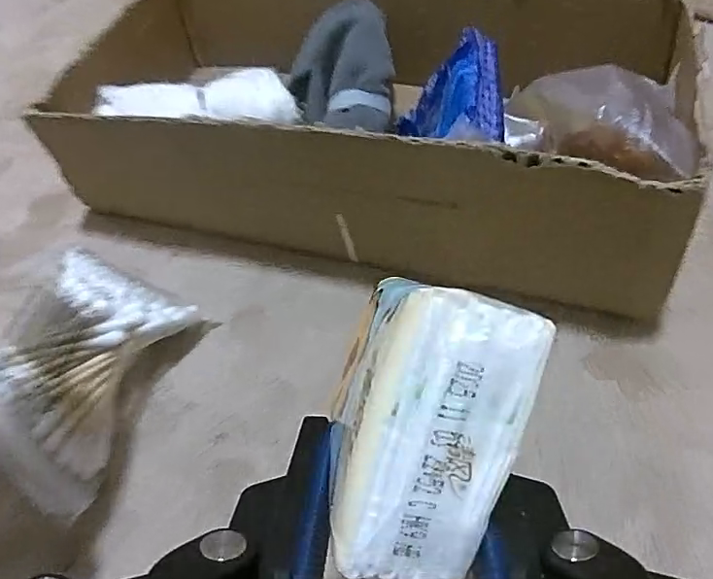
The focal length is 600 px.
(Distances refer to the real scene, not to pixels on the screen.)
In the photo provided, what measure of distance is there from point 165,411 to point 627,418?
15.7 cm

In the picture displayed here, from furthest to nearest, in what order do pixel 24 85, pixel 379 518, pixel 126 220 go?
pixel 24 85 → pixel 126 220 → pixel 379 518

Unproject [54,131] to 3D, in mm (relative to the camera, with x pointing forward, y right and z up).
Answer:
(214, -123, 63)

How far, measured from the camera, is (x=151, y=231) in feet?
0.825

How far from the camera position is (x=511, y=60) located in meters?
0.247

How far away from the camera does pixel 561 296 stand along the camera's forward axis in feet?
0.628

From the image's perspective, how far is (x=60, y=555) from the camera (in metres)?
0.182

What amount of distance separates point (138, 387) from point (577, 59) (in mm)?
224

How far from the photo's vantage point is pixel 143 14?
0.854 ft

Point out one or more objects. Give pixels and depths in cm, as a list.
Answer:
- open cardboard box [366,204]: 18.6 cm
- blue packet [463,97]: 18.2 cm
- grey sock [347,68]: 22.9 cm

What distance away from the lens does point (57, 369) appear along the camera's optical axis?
7.47 inches

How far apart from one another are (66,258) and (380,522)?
175 mm

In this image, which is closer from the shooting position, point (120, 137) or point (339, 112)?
point (120, 137)

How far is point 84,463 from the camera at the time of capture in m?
0.185

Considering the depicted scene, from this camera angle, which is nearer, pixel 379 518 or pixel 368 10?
pixel 379 518

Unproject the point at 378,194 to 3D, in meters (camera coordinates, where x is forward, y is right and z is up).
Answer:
(0.180, 0.007, 0.029)

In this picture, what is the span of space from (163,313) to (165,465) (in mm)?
53

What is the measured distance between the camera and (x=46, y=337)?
0.638 ft
